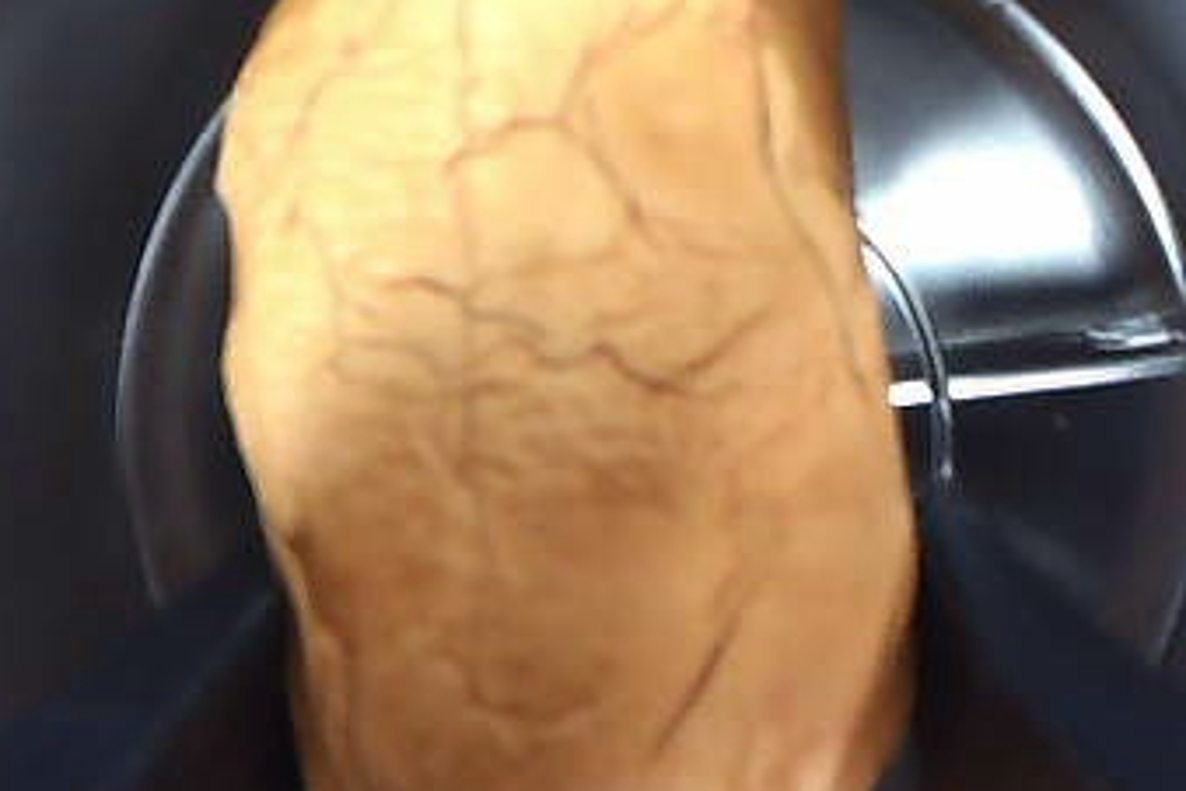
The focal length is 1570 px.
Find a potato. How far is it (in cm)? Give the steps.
Location: (568, 379)
Edges: (239, 443), (882, 345)
Apparent span = √((882 - 239)² + (443 - 345)²) = 650 px
Physical span ≈ 4.5 cm
Depth = focal length × physical span / apparent span = 1570 × 4.5 / 650 = 10.9 cm
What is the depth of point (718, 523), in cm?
10.4
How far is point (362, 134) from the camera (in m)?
0.11
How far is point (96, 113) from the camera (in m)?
0.15
